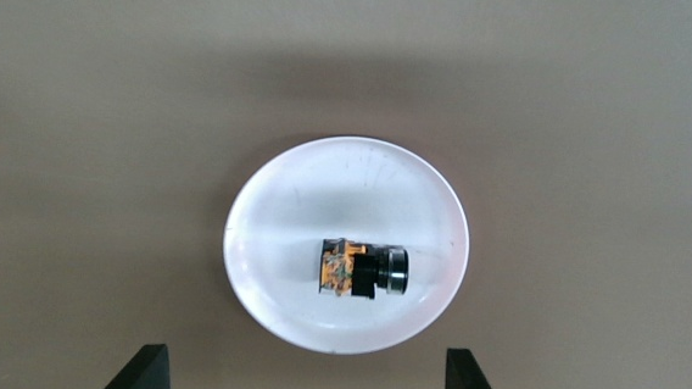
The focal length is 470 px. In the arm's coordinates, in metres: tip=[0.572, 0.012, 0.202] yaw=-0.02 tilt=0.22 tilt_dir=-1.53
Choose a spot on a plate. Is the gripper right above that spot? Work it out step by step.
Plate: pixel (355, 188)
Going straight down, the gripper lands at: (321, 179)
Offset right in the picture: about 0.025 m
Offset up in the picture: about -0.008 m
Picture right, in the arm's axes = (cos(yaw), sin(yaw)) = (cos(-0.02), sin(-0.02)) = (1.000, -0.020)
Picture up, in the arm's axes = (-sin(yaw), cos(yaw)) = (0.020, 1.000)
Move = offset right * picture right + offset up * picture up = 0.025 * (1.000, -0.020) + (-0.008) * (0.020, 1.000) = (0.025, -0.009) m
Target = tip + move = (0.572, 0.012) + (0.025, -0.009) = (0.597, 0.003) m
Length of the move = sqrt(0.025^2 + (-0.009)^2) = 0.027 m
Lined up (within 0.02 m)? 0.027 >= 0.02, so no
